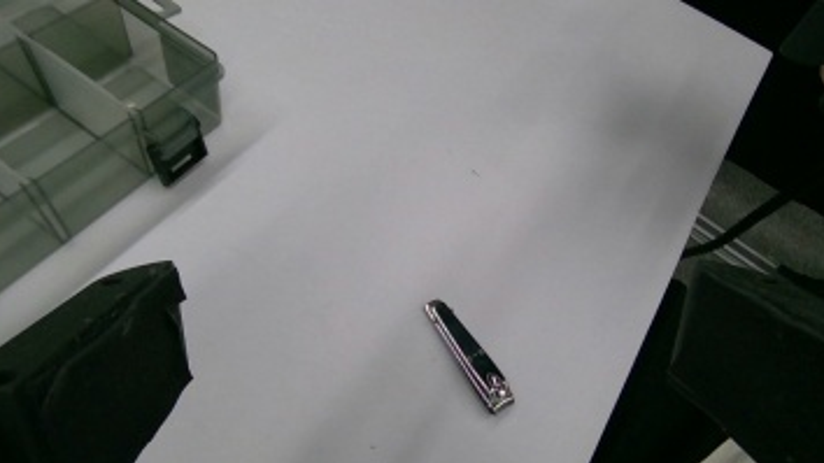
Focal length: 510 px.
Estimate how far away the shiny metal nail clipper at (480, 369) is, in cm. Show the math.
Real span ~ 5.6 cm
Edge pixels: (437, 301), (505, 407)
Span in the image = sqrt((505 - 437)**2 + (407 - 301)**2) = 126 px
Depth = focal length * real span / span in the image = 510 * 5.6 / 126 = 22.7 cm
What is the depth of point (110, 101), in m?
0.207
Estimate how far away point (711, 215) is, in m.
1.116
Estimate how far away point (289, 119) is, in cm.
27.3
